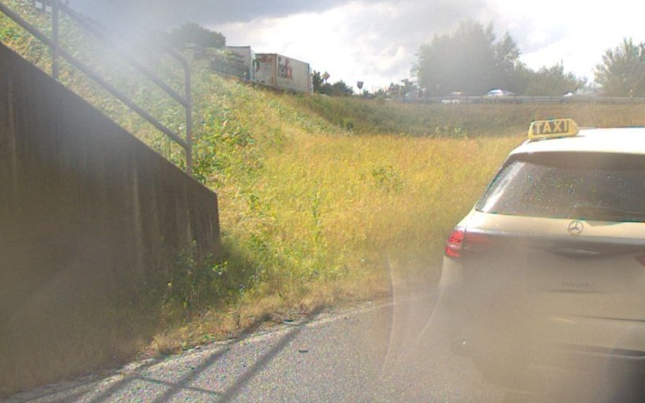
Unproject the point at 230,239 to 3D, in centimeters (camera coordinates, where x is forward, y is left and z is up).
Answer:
(1321, 96, -37)

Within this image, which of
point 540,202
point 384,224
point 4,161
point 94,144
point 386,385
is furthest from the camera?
point 384,224

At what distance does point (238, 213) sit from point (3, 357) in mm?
6034

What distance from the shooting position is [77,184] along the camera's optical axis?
1118cm

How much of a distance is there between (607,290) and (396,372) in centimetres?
175

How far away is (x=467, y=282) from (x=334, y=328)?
2892mm

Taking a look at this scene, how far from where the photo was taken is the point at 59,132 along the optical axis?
36.0ft

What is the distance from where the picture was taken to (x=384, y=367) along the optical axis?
781cm

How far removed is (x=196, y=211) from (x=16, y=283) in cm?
253

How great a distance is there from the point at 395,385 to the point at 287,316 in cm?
314

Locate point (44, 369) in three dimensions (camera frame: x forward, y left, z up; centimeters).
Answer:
(767, 166, -96)

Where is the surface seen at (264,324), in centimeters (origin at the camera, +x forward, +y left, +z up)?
(946, 43, -88)

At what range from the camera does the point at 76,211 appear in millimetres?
11237

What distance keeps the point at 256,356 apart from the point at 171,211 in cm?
429

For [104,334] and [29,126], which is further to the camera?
[29,126]

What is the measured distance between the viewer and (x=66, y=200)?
1101cm

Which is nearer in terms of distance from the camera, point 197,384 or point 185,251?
point 197,384

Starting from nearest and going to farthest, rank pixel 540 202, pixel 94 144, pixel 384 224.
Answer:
pixel 540 202, pixel 94 144, pixel 384 224

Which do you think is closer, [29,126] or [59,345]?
[59,345]

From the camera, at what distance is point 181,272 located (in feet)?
36.8

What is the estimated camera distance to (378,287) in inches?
451

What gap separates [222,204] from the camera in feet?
44.8

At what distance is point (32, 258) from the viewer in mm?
10702
